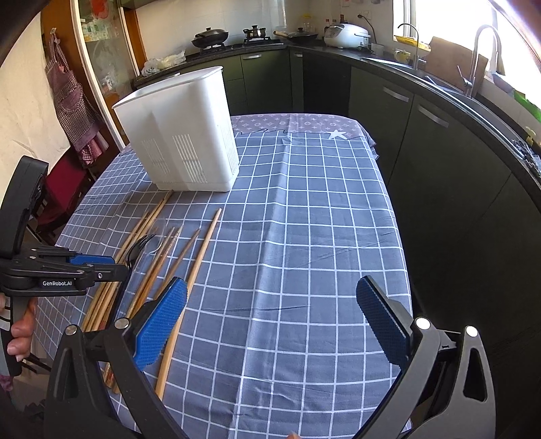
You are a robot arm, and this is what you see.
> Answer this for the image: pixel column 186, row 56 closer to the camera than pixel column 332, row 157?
nope
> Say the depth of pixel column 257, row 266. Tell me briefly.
8.1 inches.
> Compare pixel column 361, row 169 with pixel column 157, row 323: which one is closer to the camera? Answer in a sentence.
Pixel column 157, row 323 sits closer.
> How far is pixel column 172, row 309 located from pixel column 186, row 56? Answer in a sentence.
That's roughly 88.6 inches.
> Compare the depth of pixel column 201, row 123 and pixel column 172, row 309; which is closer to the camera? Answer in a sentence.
That's pixel column 172, row 309.
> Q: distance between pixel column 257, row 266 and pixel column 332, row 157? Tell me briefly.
approx 8.2 inches
